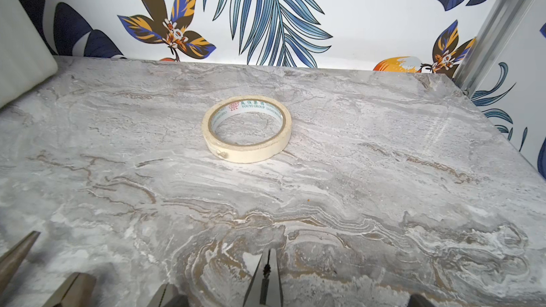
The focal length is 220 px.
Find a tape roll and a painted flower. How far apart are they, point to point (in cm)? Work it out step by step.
Tape roll: pixel (254, 152), depth ~ 22.0 cm
Painted flower: pixel (161, 29), depth ~ 36.2 cm
Gap in the image plane ~ 27.1 cm
Depth gap = 36.2 - 22.0 = 14.2 cm
Distance = sqrt(gap in the image plane**2 + depth gap**2) = sqrt(27.1**2 + 14.2**2) = 30.6 cm
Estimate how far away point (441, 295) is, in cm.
15.6
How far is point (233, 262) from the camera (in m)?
0.161
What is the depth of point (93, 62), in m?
0.341
